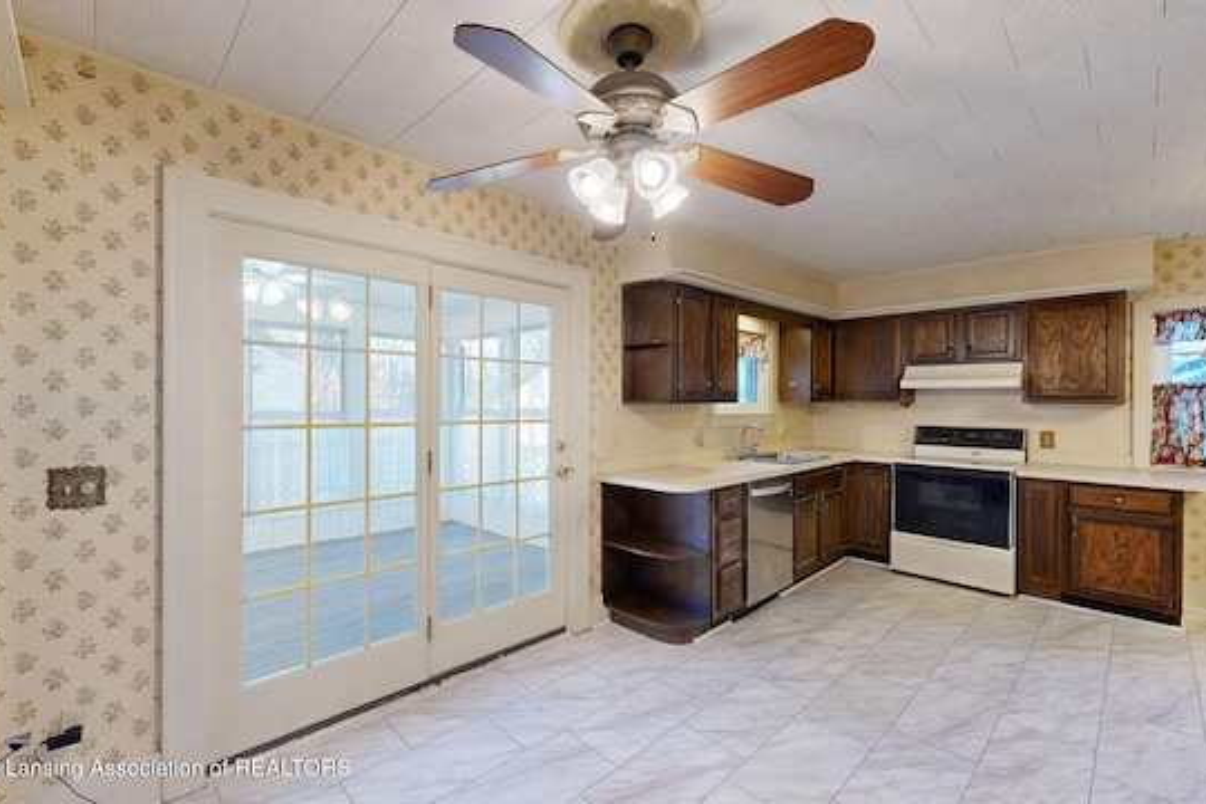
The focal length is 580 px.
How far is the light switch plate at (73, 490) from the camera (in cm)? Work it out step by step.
Endpoints: (46, 487), (106, 487)
True size: about 19.0 cm
Apparent size = 106 - 46 = 60 px
Depth = focal length * true size / apparent size = 580 * 19.0 / 60 = 183.7 cm
